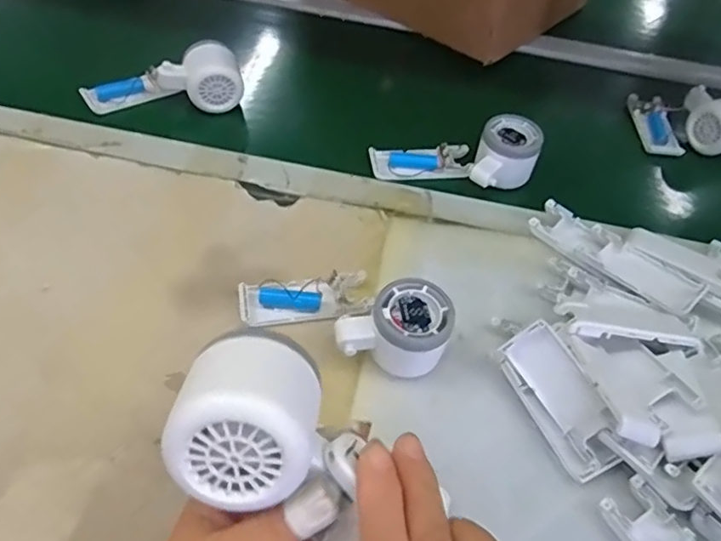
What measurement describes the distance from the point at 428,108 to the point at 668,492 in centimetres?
45.8

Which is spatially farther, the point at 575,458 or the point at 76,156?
the point at 76,156

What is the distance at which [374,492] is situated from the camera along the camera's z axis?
23.5 centimetres

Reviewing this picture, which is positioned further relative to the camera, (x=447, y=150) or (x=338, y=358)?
(x=447, y=150)

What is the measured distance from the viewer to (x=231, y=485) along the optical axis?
0.758 feet

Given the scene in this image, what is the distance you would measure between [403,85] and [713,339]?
42.8cm

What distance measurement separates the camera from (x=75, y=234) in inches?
20.77

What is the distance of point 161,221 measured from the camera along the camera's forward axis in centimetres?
54.2

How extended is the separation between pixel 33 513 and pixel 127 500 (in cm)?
5.7

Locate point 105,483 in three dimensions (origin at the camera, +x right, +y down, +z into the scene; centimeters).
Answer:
(-16.5, 13.8, 38.2)

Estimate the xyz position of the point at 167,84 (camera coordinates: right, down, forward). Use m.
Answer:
(-0.202, -0.195, 0.618)

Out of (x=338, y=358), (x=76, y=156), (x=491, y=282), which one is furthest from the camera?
(x=76, y=156)

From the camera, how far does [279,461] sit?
0.23 metres

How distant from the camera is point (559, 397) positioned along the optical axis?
1.373 ft

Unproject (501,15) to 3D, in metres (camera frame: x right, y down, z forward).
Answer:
(0.166, -0.299, 0.685)

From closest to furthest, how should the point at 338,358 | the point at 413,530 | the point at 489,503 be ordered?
the point at 413,530
the point at 489,503
the point at 338,358

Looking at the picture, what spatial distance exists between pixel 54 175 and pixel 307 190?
9.39 inches

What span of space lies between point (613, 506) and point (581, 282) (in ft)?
0.61

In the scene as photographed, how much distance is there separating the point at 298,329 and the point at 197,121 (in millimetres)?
305

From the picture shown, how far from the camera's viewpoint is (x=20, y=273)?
501 millimetres

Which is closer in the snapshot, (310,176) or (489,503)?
(489,503)

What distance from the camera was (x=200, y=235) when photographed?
536 millimetres

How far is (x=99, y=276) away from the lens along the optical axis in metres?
0.50
